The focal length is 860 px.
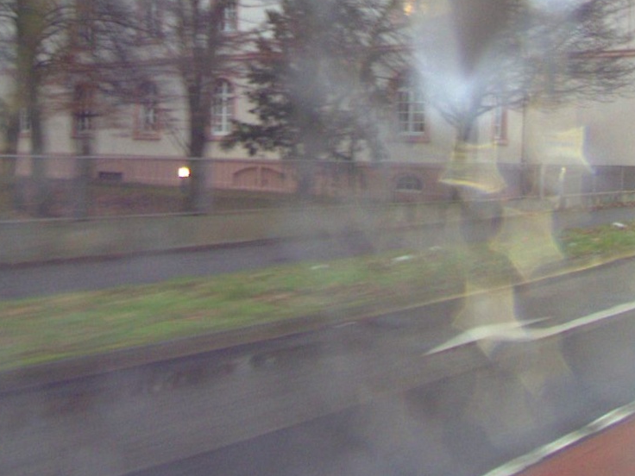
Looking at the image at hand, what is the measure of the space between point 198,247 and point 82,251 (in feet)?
6.00

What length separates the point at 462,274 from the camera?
10.7 m

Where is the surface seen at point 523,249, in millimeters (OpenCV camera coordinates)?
(3026, 138, 13587)

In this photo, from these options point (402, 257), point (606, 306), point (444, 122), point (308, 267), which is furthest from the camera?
point (444, 122)

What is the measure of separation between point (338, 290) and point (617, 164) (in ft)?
65.2

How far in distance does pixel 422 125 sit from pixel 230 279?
1986cm

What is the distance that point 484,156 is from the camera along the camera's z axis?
1088 inches

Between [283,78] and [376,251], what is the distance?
29.4ft

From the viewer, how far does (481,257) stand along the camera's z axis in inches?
505

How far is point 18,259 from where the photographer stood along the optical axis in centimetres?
1010

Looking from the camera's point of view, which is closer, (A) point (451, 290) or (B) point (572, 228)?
(A) point (451, 290)

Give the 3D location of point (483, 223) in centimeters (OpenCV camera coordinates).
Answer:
(330, -31, 1825)

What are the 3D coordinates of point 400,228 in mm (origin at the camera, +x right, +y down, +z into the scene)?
(1463, -173, 16189)

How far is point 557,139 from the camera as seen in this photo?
30.5 m

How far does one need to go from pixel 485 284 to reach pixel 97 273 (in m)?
4.60

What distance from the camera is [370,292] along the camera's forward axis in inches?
358

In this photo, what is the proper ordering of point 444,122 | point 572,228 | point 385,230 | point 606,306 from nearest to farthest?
point 606,306
point 385,230
point 572,228
point 444,122

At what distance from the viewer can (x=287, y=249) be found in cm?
1267

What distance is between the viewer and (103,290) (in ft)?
27.8

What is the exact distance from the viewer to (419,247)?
13.3 meters

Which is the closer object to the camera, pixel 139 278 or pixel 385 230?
pixel 139 278

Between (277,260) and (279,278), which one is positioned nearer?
(279,278)

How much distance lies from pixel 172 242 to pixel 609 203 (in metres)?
17.2
